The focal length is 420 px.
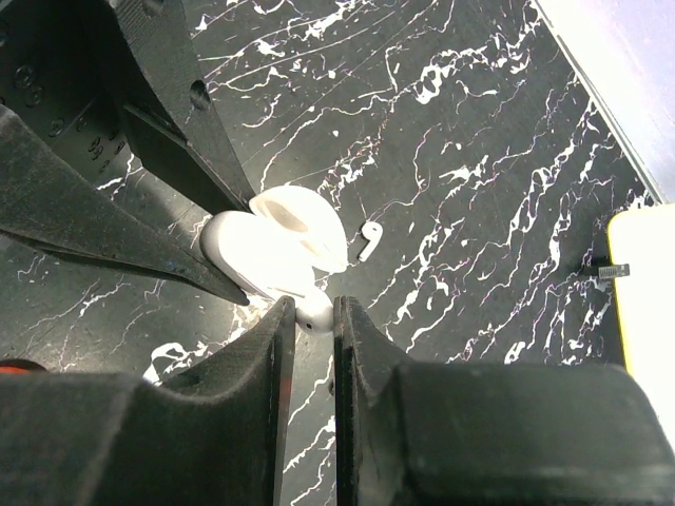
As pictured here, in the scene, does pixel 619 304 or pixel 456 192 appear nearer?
pixel 456 192

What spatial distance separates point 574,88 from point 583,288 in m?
0.224

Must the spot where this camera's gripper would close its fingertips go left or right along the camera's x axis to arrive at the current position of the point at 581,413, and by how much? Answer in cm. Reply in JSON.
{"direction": "right", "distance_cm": 2.7}

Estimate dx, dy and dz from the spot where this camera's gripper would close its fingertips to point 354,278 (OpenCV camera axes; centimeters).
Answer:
(2.2, 0.1, 18.8)

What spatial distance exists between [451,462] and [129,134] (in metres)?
0.156

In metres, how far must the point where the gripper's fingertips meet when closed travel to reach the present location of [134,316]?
0.176

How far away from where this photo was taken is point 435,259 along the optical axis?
371 millimetres

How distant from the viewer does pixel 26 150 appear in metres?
0.084

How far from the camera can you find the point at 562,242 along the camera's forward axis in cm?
44.1

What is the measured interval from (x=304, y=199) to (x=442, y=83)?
0.294 metres

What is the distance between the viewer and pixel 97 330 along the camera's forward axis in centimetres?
26.1

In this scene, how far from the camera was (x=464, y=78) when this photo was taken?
39.5cm

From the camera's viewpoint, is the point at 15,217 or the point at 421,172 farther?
the point at 421,172

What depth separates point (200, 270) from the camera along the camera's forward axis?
0.484 ft

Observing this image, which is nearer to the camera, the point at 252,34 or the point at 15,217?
the point at 15,217

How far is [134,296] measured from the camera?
271 millimetres

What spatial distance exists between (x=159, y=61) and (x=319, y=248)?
0.262 feet

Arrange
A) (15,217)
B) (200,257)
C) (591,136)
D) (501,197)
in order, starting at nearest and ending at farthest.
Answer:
(15,217) < (200,257) < (501,197) < (591,136)

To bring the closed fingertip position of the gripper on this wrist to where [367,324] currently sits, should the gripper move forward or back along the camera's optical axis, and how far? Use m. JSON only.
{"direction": "back", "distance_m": 0.038}

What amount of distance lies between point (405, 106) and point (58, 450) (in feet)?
1.231

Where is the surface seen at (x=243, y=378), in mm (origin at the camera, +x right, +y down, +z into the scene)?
(-17, 21, 72)

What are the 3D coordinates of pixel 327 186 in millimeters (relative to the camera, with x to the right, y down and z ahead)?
(-9, -56, 331)

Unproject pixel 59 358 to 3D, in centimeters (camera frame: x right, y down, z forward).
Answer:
(-17.1, 6.3, 25.2)

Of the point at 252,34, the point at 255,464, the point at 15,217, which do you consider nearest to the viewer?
the point at 255,464

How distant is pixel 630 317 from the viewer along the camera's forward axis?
43.2cm

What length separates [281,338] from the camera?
10.3 cm

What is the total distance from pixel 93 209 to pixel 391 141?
28.6cm
